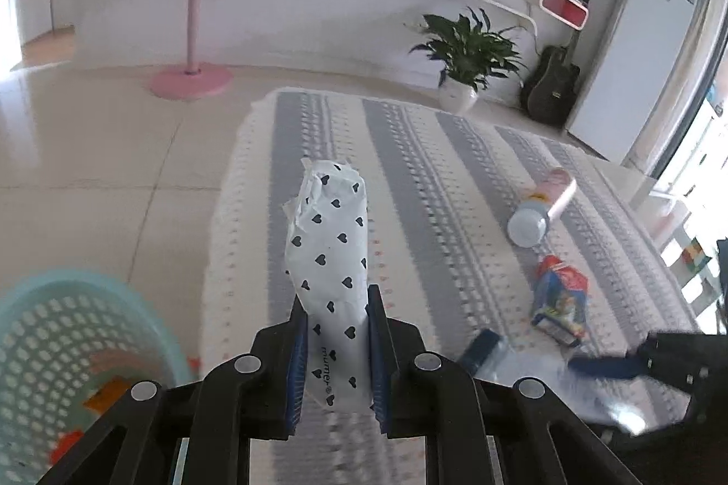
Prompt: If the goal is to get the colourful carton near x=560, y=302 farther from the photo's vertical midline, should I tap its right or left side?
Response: Left

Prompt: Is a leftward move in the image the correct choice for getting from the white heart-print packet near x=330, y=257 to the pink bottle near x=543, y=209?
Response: No

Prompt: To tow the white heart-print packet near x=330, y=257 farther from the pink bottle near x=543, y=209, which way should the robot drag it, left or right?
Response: Left

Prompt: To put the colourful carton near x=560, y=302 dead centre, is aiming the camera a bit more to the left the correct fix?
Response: No

